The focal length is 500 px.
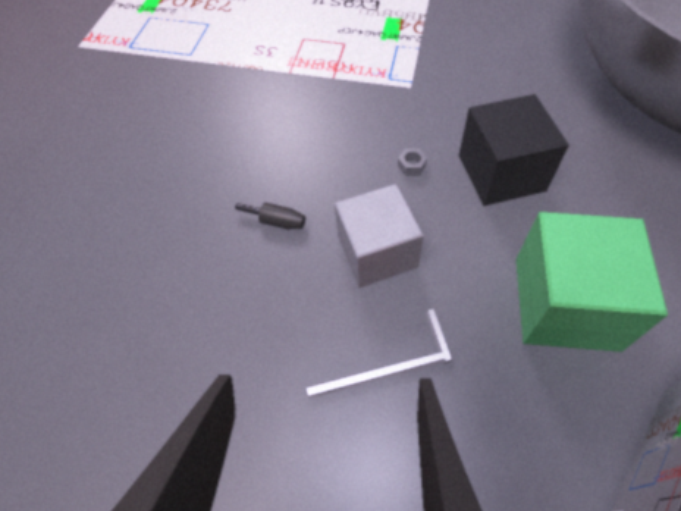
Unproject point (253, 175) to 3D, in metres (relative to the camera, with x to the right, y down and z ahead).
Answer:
(-0.044, -0.042, 0.257)

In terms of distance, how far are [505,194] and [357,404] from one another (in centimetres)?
11.9

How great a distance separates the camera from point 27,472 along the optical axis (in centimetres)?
19.3

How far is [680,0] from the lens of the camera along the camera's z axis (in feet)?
0.95

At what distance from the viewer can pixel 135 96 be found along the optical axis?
11.43 inches

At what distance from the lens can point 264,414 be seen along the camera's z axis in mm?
197

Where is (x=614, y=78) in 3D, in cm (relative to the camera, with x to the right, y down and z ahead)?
(13.5, -8.8, 23.3)

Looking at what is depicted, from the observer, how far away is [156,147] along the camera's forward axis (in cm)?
26.9

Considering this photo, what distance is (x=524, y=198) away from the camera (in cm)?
24.0

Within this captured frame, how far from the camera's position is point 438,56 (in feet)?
0.97

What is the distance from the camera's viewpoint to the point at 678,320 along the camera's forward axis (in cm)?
20.5

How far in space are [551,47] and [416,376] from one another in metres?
0.23
